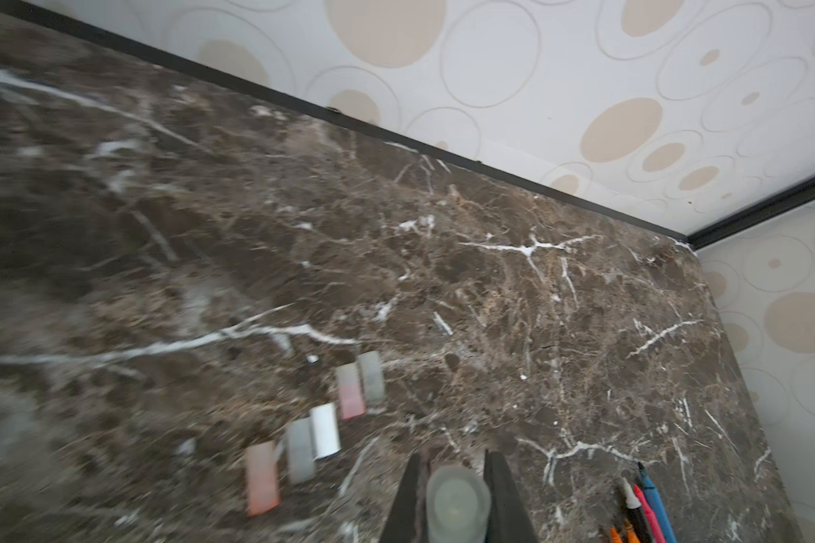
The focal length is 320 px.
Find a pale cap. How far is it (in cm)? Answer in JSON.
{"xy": [458, 508], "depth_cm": 7.0}
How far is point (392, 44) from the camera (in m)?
0.309
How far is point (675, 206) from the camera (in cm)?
62.9
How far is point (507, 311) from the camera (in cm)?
35.9
